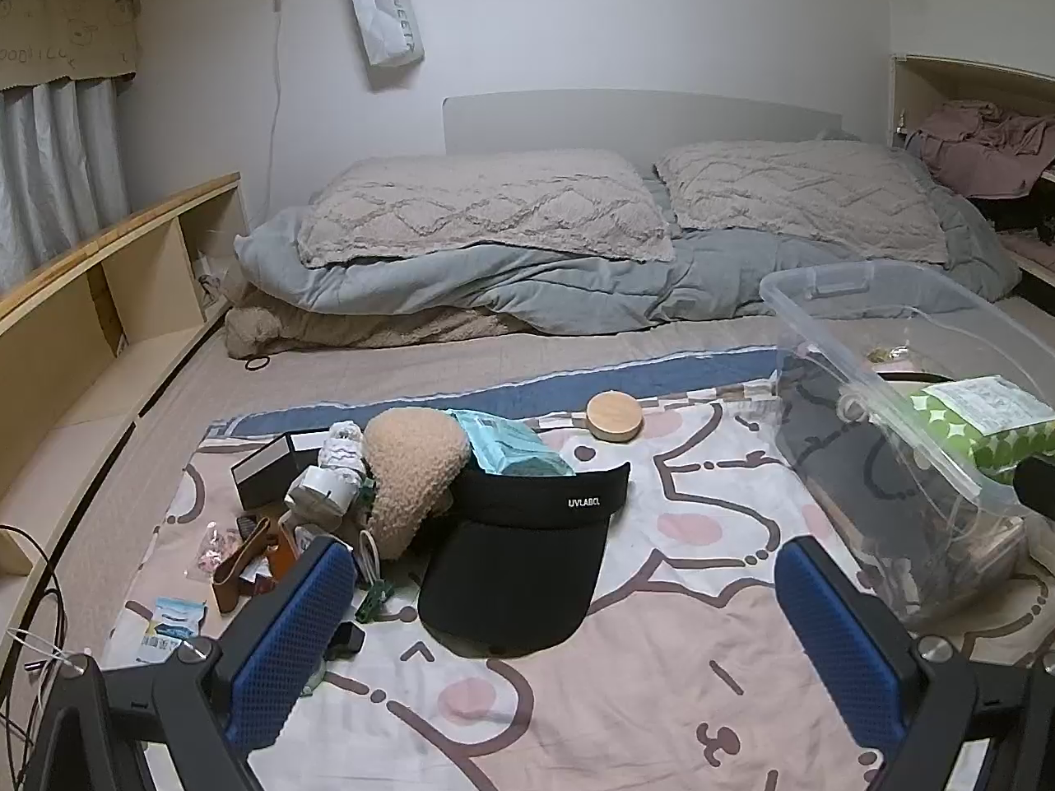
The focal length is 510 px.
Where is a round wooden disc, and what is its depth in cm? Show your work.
Position in the image: (616, 416)
Edges: (585, 416), (643, 416)
Span in pixels = 643 - 585 = 58 px
True span ≈ 6.9 cm
Depth = focal length * true span / span in pixels = 510 * 6.9 / 58 = 60.7 cm
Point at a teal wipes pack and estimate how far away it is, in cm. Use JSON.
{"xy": [512, 447], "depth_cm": 49.9}
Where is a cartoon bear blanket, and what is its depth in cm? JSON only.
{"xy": [565, 780], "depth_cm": 27.3}
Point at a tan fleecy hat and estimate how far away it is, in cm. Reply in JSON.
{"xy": [409, 476], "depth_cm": 40.8}
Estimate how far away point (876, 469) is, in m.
0.38
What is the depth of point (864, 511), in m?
0.40
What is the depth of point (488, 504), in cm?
42.6
